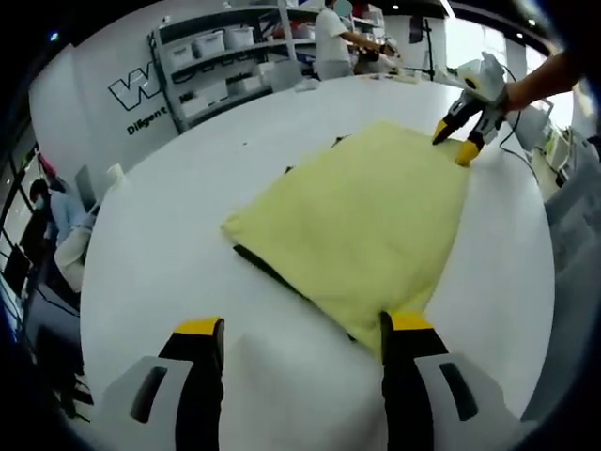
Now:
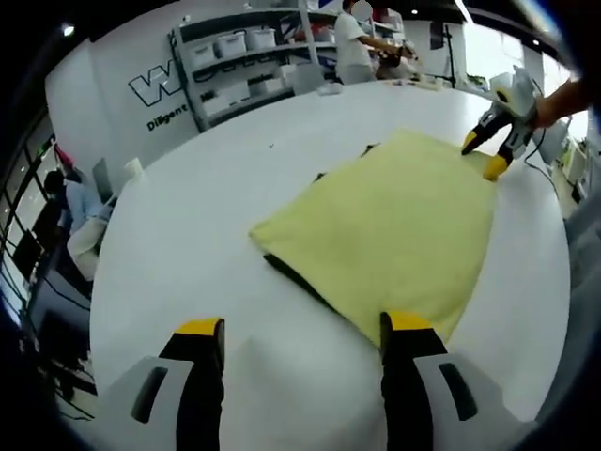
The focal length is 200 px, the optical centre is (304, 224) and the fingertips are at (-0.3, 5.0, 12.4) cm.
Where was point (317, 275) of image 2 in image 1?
[285, 264]
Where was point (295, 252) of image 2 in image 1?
[264, 242]
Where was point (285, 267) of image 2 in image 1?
[253, 257]
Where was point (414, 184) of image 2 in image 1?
[382, 172]
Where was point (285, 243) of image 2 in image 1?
[254, 234]
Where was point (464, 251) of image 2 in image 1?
[432, 235]
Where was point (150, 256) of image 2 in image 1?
[133, 258]
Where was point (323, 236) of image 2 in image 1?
[290, 225]
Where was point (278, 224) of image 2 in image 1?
[248, 215]
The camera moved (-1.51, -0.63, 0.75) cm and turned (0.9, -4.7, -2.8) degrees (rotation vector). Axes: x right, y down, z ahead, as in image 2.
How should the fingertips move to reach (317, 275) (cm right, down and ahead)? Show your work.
In image 1: (285, 264)
Lens distortion: small
Corrected for the turn = (285, 264) rotated by (-0.9, 4.7, 2.8) degrees = (299, 267)
Parallax in x = 299 − 317 = -18 px
Pixels from centre = 299 − 304 = -5 px
Depth = (focal length × move right − pixels from centre × move ahead) / parallax = (200 × (-1.51) − (-5) × 0.75) / (-18) = (-302 − (-3.75)) / (-18) = -298.25 / (-18) = 16.6 cm
Right of the camera = (x − centre x) × depth / focal length = (317 − 304) × 16.6 / 200 = 1.1 cm
Down from the camera = (y − centre y) × depth / focal length = (275 − 224) × 16.6 / 200 = 4.2 cm
Offset = (right, down, depth) − fingertips = (1.1, 4.2, 16.6) − (-0.3, 5.0, 12.4) = (1.4, -0.8, 4.2) cm
Between the fingers? no
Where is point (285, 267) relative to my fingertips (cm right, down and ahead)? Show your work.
In image 1: (253, 257)
Lens distortion: small
Corrected for the turn = (253, 257) rotated by (-0.9, 4.7, 2.8) degrees = (268, 258)
Parallax in x = 268 − 285 = -17 px
Pixels from centre = 268 − 304 = -36 px
Depth = (focal length × move right − pixels from centre × move ahead) / parallax = (200 × (-1.51) − (-36) × 0.75) / (-17) = (-302 − (-27)) / (-17) = -275 / (-17) = 16.2 cm
Right of the camera = (x − centre x) × depth / focal length = (285 − 304) × 16.2 / 200 = -1.5 cm
Down from the camera = (y − centre y) × depth / focal length = (267 − 224) × 16.2 / 200 = 3.5 cm
Offset = (right, down, depth) − fingertips = (-1.5, 3.5, 16.2) − (-0.3, 5.0, 12.4) = (-1.2, -1.5, 3.8) cm
Between the fingers? no
